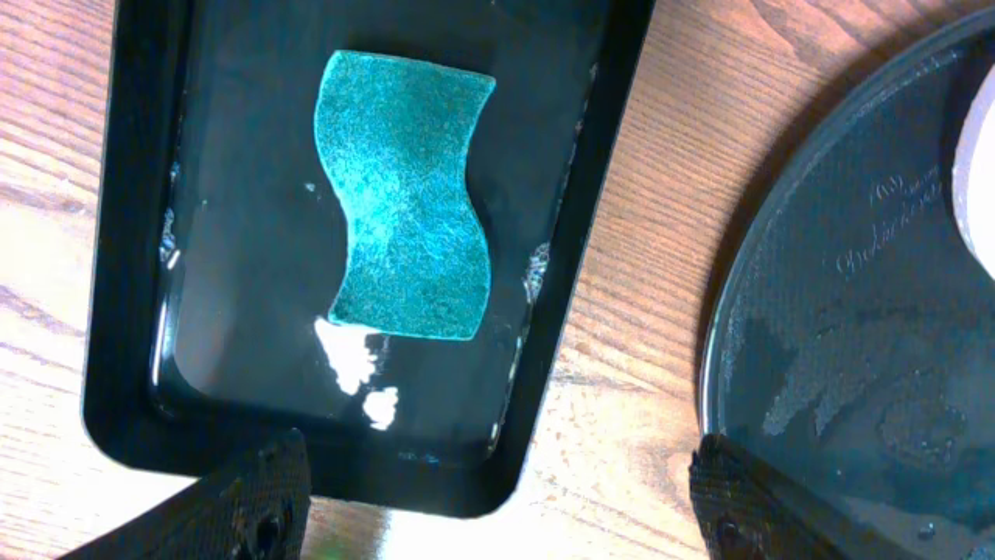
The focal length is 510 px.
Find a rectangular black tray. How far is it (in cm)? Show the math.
Position in the image: (219, 61)
Endpoints: (99, 218), (580, 260)
Span in the image = sqrt((580 - 99)^2 + (260 - 218)^2) = 483 px
True span ≈ 19.2 cm
Distance = focal length * true span / span in the image = 510 * 19.2 / 483 = 20.3 cm
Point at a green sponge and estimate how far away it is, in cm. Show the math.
Position in the image: (398, 109)
Endpoints: (400, 335), (404, 60)
Span in the image = sqrt((404 - 400)^2 + (335 - 60)^2) = 275 px
True span ≈ 11.5 cm
Distance = focal length * true span / span in the image = 510 * 11.5 / 275 = 21.3 cm
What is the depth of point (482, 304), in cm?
22.6
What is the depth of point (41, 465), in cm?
25.1
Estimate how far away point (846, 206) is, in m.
0.256
